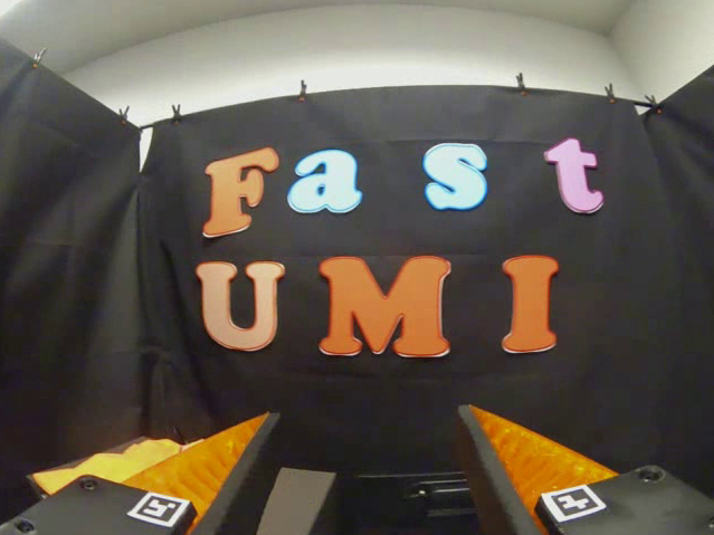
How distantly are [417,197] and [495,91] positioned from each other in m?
0.580

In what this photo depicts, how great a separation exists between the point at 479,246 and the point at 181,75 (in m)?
1.922

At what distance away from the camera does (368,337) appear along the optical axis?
3.361ft

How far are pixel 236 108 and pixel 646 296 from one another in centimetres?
166.0

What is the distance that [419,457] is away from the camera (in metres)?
0.946

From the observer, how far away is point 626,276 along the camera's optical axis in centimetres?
90.1

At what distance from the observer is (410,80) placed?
1.166m

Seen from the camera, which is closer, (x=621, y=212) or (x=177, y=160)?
(x=621, y=212)

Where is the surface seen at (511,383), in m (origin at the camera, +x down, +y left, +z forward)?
(0.392, -0.446, 0.932)

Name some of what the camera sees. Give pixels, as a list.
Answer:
- yellow cloth [111, 466]

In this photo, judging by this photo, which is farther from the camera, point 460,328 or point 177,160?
point 177,160

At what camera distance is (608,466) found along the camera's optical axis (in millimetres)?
797

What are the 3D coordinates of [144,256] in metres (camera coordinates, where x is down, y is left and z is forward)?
(-0.044, 0.772, 1.144)

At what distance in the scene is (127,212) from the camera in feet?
3.612

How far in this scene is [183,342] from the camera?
3.766ft

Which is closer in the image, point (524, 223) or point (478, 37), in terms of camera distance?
point (524, 223)

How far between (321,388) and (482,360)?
0.486 m

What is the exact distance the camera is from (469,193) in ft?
3.394
